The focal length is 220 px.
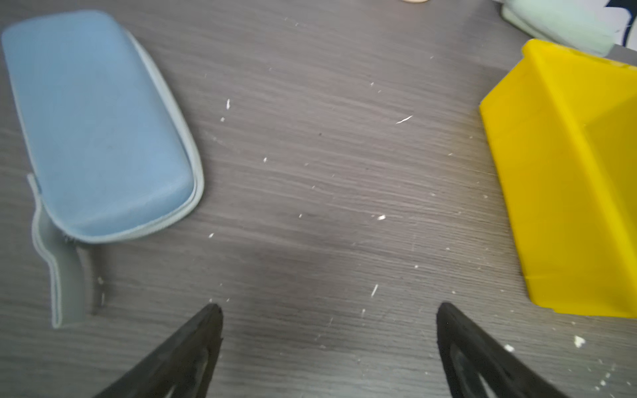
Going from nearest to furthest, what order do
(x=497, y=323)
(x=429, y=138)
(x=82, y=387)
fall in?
(x=82, y=387) → (x=497, y=323) → (x=429, y=138)

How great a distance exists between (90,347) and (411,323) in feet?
0.69

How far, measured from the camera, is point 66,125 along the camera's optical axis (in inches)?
5.64

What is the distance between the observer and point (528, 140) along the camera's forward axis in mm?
212

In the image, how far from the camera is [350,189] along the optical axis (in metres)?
0.20

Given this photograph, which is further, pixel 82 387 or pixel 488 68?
pixel 488 68

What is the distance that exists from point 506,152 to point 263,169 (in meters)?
0.25

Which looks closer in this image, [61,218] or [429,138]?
[61,218]

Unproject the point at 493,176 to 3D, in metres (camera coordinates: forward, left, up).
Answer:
(0.243, -0.188, 0.018)

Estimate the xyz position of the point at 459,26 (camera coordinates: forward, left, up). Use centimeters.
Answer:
(35.4, -21.9, 25.0)

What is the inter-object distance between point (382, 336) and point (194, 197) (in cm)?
16.7

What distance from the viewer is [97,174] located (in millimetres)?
138

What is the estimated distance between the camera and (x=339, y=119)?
0.767 feet

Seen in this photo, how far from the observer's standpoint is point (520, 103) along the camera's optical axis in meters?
0.22

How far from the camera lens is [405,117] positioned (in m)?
0.25

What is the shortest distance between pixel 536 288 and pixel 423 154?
0.15 metres

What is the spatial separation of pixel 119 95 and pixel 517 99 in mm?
352

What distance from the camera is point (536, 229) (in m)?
0.20

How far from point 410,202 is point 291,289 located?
0.13 meters

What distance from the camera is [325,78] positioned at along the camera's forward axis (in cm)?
25.3

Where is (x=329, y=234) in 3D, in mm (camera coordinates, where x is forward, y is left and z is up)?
(186, -7, -32)

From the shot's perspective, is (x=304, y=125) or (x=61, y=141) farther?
(x=304, y=125)

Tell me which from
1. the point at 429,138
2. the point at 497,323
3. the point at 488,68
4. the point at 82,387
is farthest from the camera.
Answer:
the point at 488,68
